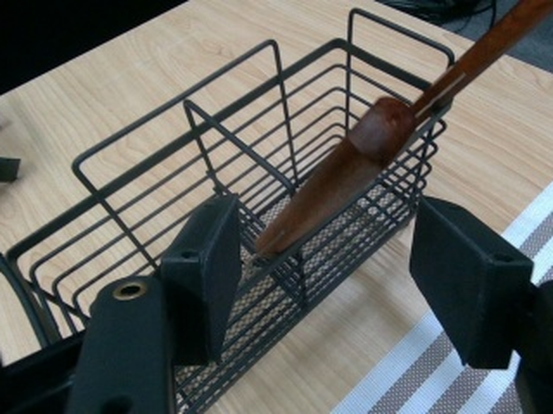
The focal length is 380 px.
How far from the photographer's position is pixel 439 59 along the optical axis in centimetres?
39.2

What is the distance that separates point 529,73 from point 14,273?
0.446 metres

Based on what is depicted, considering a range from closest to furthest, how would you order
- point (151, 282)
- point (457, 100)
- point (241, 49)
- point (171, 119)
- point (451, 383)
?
point (151, 282), point (451, 383), point (457, 100), point (171, 119), point (241, 49)

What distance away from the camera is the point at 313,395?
0.229 metres

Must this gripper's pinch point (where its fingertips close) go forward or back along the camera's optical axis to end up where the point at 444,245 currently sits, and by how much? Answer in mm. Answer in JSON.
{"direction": "back", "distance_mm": 28}

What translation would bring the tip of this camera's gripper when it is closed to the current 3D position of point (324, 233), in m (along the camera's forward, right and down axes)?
(0.178, 0.024, 0.014)

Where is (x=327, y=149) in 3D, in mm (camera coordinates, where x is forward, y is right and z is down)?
(340, 47, -52)

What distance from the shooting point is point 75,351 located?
2.65 inches

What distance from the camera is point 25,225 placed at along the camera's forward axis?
33.9cm

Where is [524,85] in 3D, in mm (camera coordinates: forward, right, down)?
(355, 242, -119)

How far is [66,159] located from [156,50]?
0.184 metres

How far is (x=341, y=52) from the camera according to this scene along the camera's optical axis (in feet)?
1.400

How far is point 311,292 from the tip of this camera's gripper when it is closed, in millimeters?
140

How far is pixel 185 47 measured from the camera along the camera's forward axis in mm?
467

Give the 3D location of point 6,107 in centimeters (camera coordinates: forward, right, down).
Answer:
(44.5, -31.4, -11.5)

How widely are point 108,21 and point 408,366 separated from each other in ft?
2.342

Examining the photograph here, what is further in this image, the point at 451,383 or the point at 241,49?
the point at 241,49

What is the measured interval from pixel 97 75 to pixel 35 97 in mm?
75

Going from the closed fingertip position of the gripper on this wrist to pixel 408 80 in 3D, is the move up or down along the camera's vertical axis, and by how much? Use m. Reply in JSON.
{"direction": "up", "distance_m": 0.073}

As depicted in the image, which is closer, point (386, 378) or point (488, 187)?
point (386, 378)

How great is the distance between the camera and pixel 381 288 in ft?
0.856

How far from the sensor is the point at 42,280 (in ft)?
0.994

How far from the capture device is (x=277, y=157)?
0.343 meters

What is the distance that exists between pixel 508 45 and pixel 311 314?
19.2 centimetres

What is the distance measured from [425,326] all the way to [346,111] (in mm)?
153

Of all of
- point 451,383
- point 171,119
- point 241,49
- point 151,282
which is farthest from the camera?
point 241,49
